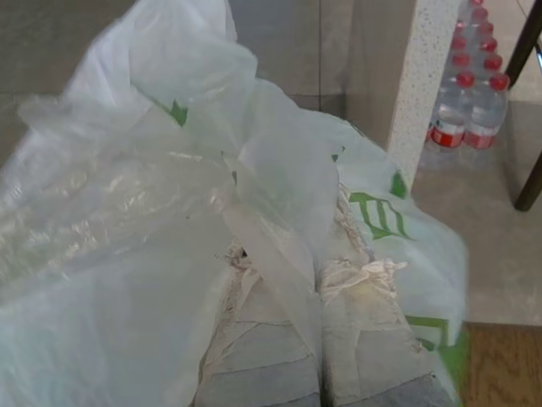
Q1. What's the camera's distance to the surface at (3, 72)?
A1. Somewhere near 1.34 m.

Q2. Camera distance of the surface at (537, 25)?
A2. Roughly 1.12 m.

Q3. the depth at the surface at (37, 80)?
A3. It's 1.30 m away.

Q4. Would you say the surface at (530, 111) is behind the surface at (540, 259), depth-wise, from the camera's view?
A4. Yes.

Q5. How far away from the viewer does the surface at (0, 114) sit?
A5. That's 1.21 m.

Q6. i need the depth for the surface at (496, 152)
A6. 1.11 m from the camera.

